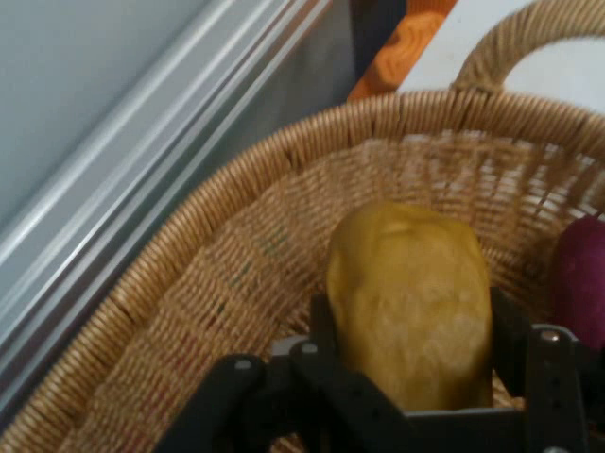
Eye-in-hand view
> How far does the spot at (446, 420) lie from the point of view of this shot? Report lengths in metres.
0.111 m.
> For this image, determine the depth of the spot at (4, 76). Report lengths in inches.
14.4 in.
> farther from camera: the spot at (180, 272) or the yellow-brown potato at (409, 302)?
The spot at (180, 272).
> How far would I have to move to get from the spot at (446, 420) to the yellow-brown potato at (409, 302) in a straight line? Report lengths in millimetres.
48 mm.
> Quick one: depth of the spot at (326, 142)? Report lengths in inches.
11.8 in.
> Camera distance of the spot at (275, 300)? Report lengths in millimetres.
289 mm.
